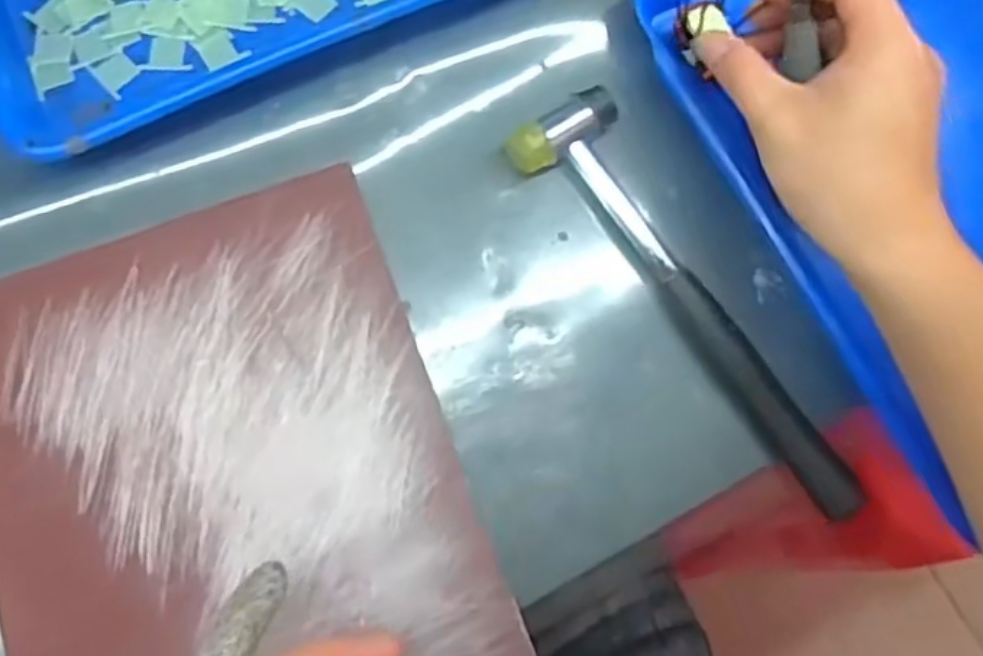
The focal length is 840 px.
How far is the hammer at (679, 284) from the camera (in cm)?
42.8
